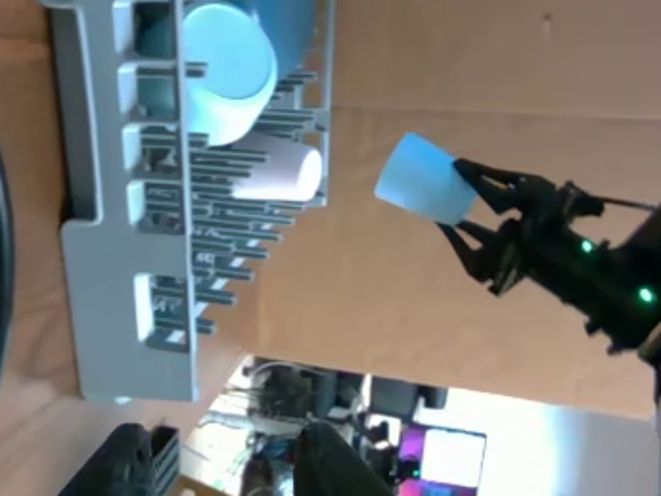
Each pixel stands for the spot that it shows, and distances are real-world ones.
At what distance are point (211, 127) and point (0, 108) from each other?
161mm

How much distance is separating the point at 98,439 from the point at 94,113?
29.9cm

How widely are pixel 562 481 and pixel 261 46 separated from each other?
377.3 centimetres

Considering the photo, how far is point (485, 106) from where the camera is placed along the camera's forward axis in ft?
2.796

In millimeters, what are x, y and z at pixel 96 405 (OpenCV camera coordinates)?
(-203, 137, 520)

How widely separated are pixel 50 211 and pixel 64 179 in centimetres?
2.8

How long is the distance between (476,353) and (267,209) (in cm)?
45.3

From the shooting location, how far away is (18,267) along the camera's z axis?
1.278 ft

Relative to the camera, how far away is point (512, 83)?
2.757 ft

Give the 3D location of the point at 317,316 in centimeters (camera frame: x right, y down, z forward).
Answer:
(-2.5, 10.7, 98.6)

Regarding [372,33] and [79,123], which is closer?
[79,123]

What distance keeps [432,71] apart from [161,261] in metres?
0.546

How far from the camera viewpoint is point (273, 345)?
101.7 centimetres

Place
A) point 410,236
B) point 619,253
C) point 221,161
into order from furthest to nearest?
point 410,236 → point 221,161 → point 619,253

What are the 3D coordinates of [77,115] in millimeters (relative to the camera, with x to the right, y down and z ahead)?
(-175, -92, 407)

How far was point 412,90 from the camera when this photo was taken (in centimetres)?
86.1

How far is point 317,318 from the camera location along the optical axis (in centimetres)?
98.7

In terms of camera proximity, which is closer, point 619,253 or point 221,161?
point 619,253

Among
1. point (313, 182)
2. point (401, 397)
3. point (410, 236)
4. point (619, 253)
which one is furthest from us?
point (401, 397)

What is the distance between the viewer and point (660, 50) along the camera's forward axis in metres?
0.805

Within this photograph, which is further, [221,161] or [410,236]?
[410,236]

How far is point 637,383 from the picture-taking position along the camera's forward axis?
926 millimetres

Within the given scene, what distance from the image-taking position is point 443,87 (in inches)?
33.62
